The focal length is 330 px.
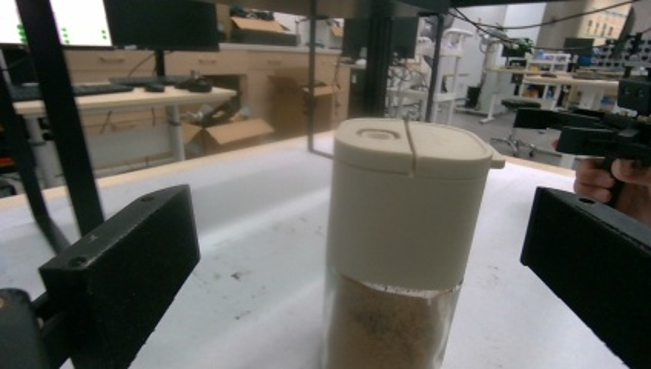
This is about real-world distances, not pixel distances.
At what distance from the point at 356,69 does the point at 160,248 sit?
228.0 cm

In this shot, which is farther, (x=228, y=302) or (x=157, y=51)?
(x=157, y=51)

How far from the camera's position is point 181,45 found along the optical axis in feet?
5.203

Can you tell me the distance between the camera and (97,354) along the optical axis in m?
0.059

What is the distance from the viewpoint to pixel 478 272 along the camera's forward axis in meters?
0.267

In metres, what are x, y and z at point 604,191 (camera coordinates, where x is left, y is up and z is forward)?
(-0.284, -0.006, 0.338)

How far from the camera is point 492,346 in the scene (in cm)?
20.0

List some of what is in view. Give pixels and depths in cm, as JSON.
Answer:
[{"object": "spice jar", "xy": [399, 246], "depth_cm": 12.2}, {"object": "cream lid", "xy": [412, 145], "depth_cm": 12.0}]

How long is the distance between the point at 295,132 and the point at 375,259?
2838mm

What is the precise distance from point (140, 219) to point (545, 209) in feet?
0.315

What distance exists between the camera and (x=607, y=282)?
67mm

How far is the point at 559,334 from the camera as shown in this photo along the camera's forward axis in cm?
21.3

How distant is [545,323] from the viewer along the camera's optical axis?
0.220 m

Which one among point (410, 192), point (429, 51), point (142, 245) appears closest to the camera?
point (142, 245)

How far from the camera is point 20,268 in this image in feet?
0.791

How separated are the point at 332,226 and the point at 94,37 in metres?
1.636

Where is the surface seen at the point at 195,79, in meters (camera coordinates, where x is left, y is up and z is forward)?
(0.570, 0.463, 1.452)

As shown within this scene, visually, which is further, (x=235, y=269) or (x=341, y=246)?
(x=235, y=269)
